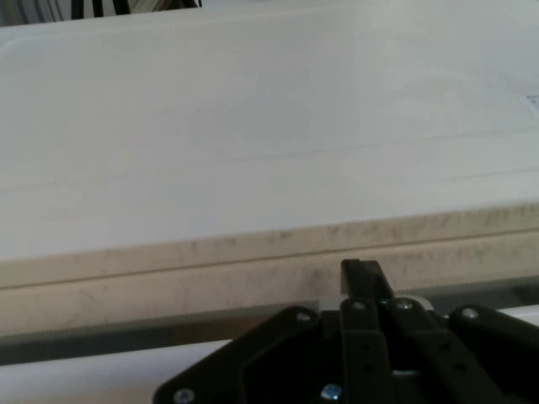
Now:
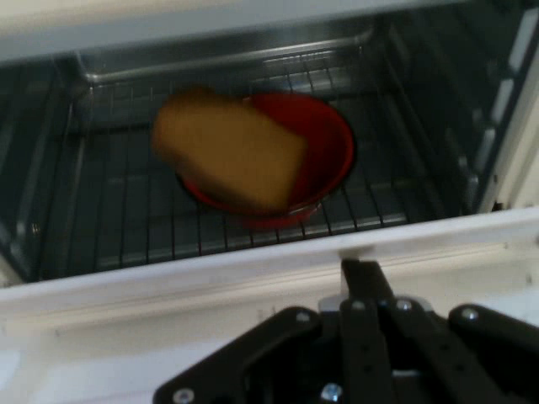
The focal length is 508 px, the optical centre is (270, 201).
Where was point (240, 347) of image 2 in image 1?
on the gripper
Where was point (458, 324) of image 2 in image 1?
on the gripper
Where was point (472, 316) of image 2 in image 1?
on the gripper
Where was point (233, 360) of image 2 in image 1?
on the gripper
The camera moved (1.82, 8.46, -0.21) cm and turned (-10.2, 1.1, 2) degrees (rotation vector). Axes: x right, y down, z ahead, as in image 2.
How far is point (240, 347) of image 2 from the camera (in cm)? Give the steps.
In image 1: it moves with the camera, so can't triangulate
Depth by eye: about 12.0 cm
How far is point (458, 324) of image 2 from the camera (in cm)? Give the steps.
In image 1: it moves with the camera, so can't triangulate
Depth by eye: about 13.1 cm
